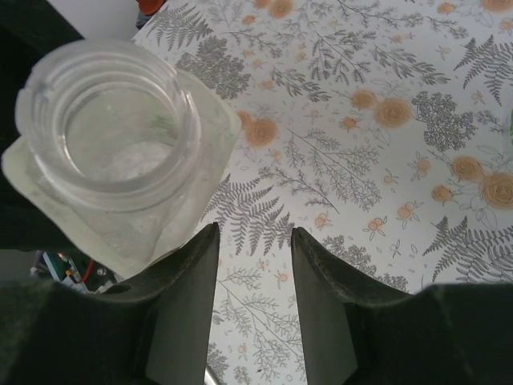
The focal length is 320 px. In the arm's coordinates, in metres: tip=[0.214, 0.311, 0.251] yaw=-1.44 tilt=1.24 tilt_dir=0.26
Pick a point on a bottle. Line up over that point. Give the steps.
Bottle: at (93, 98)
Spot straight below the gripper: (327, 274)
Error right in the picture ≈ -0.029 m
Error up in the picture ≈ 0.031 m
Picture right, in the arm's axes = (cos(yaw), sin(yaw)) = (cos(-1.44), sin(-1.44)) = (0.130, -0.991)
Picture up, in the arm's axes = (-sin(yaw), cos(yaw)) = (0.991, 0.130)
Move = error right * picture right + error up * picture up = -0.029 * (0.130, -0.991) + 0.031 * (0.991, 0.130) = (0.027, 0.033) m
Goal = tip + move = (0.214, 0.311) + (0.027, 0.033) = (0.241, 0.344) m
Distance to move = sqrt(0.027^2 + 0.033^2) = 0.043 m
Lined up before the move (within 0.02 m)? 0.043 >= 0.02, so no
